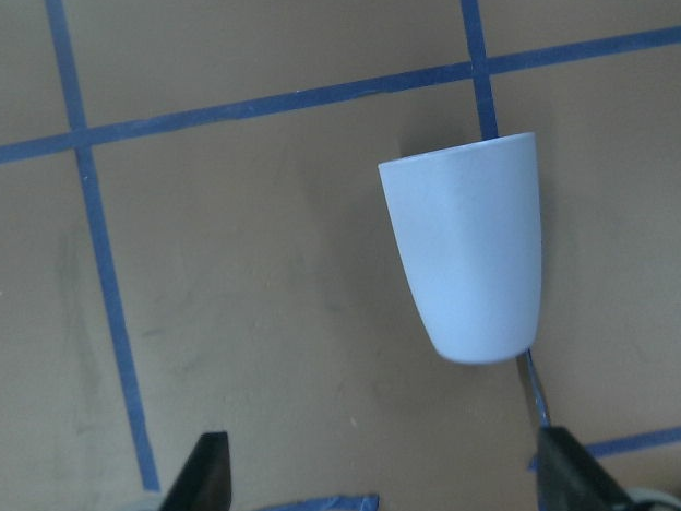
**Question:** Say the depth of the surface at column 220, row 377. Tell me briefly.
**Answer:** That's 0.31 metres.

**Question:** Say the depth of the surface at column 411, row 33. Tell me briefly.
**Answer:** That's 0.29 metres.

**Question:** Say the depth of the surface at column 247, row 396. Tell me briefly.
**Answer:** That's 0.31 metres.

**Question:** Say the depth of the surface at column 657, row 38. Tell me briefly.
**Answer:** That's 0.29 metres.

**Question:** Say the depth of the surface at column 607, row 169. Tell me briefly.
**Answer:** That's 0.30 metres.

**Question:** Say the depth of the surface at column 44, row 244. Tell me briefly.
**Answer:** That's 0.30 metres.

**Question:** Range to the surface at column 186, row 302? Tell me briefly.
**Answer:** It's 0.30 metres away.

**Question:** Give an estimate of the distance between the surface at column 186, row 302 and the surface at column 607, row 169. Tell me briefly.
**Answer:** Somewhere around 0.26 metres.

